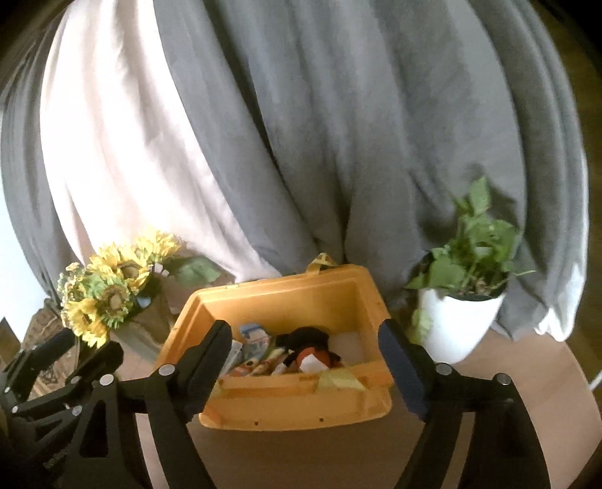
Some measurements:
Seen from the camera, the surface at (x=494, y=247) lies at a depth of 0.190 meters.
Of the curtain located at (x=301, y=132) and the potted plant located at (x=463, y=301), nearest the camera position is the potted plant.
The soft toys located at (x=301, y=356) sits 0.278 meters from the camera.
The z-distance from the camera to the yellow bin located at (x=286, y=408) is 0.243 meters.
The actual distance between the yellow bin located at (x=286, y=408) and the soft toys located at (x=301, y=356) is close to 0.073 meters.
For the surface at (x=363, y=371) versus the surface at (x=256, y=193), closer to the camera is the surface at (x=363, y=371).
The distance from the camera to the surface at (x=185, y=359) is 0.076 meters.
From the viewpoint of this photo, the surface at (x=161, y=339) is 0.338 meters away.
